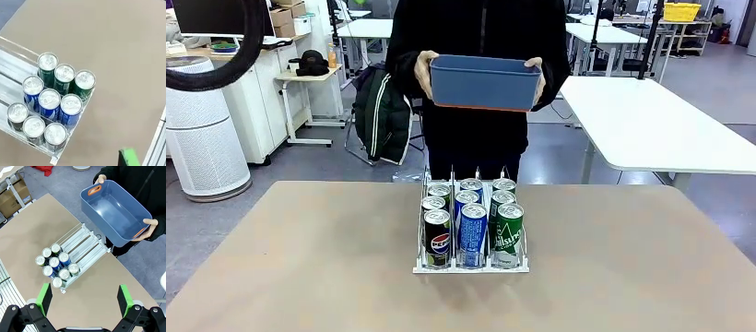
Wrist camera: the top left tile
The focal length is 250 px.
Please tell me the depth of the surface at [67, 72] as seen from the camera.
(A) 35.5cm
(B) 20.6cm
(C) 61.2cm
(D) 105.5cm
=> (C) 61.2cm
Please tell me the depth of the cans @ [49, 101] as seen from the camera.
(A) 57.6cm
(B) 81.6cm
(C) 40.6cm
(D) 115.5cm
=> (A) 57.6cm
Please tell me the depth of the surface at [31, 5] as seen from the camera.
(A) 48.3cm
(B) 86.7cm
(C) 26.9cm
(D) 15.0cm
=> (B) 86.7cm
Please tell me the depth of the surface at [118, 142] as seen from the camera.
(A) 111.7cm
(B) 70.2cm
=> (B) 70.2cm
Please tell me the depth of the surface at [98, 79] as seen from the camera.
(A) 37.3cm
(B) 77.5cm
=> (B) 77.5cm
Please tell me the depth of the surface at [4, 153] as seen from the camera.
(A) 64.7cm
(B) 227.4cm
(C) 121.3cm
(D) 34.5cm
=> (A) 64.7cm
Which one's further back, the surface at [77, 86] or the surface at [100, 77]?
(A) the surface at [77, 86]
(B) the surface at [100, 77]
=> (B) the surface at [100, 77]
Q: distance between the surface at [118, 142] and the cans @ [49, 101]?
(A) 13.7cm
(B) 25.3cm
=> (B) 25.3cm
